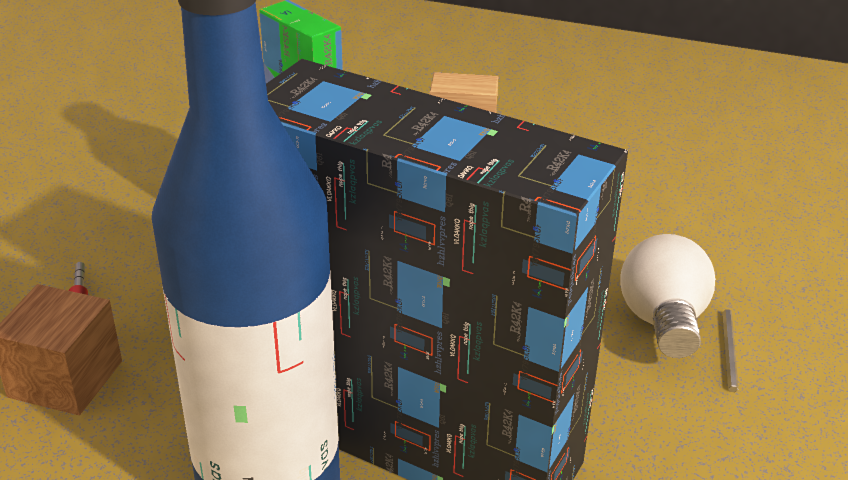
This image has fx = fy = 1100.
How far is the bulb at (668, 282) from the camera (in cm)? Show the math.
Real size ≈ 6.2 cm
Opposite edges: (641, 243), (697, 322)
Size in pixels = sqrt((697 - 641)^2 + (322 - 243)^2) = 97 px
Distance from the camera = focal length * real size / size in pixels = 1100 * 6.2 / 97 = 70.3 cm
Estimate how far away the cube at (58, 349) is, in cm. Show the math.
Real size ≈ 6.7 cm
Opposite edges: (46, 406), (72, 292)
Size in pixels = sqrt((72 - 46)^2 + (406 - 292)^2) = 117 px
Distance from the camera = focal length * real size / size in pixels = 1100 * 6.7 / 117 = 63.0 cm
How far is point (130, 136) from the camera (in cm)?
88.6
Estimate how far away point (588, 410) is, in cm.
58.0
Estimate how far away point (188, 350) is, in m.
0.490
